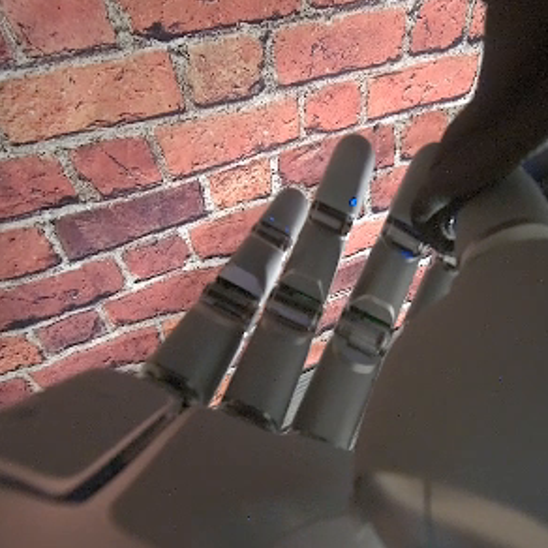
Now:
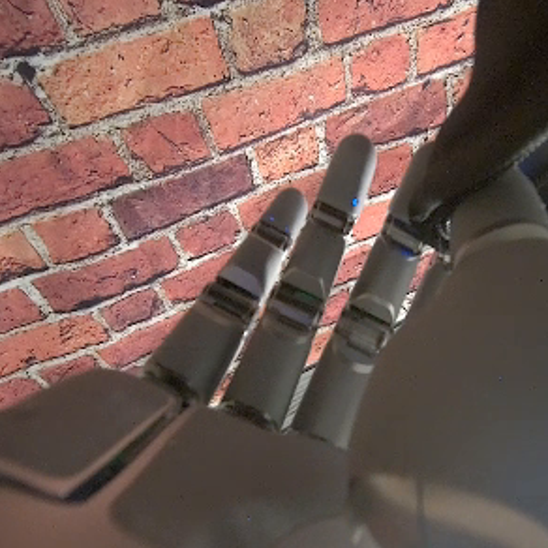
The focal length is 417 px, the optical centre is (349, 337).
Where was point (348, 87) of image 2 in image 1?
[301, 125]
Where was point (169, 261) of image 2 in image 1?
[114, 283]
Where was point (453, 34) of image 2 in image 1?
[401, 85]
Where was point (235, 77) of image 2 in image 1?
[190, 109]
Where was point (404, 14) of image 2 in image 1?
[356, 63]
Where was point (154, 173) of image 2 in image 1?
[102, 195]
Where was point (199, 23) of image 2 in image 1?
[156, 55]
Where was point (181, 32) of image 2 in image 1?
[136, 62]
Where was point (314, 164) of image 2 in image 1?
[267, 194]
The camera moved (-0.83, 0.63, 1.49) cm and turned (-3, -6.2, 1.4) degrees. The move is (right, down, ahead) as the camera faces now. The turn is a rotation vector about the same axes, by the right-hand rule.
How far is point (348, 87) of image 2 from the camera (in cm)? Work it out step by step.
Match in image 1: (301, 125)
Lens distortion: small, but non-square pixels can throw off triangulation
Depth by eye ≈ 53.8 cm
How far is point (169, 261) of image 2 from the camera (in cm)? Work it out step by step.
Match in image 1: (114, 283)
Lens distortion: small, but non-square pixels can throw off triangulation
Depth by eye ≈ 60.8 cm
